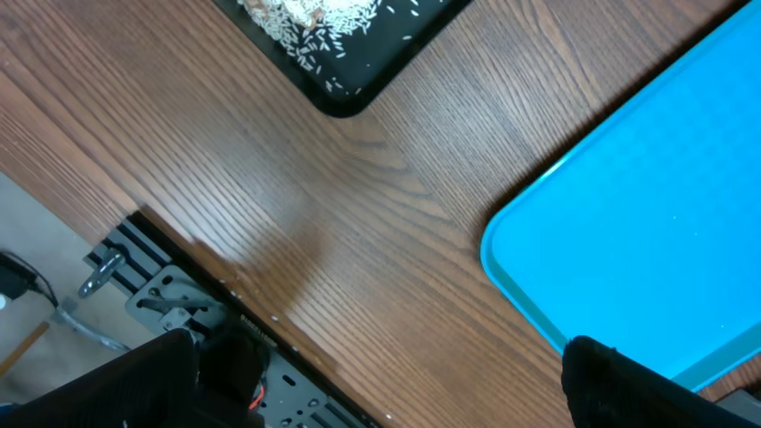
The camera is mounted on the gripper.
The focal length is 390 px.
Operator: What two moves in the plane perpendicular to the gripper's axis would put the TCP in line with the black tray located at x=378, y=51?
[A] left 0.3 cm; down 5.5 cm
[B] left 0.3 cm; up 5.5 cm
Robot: [B] left 0.3 cm; up 5.5 cm
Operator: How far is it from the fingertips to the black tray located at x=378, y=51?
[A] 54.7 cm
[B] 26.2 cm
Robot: [B] 26.2 cm
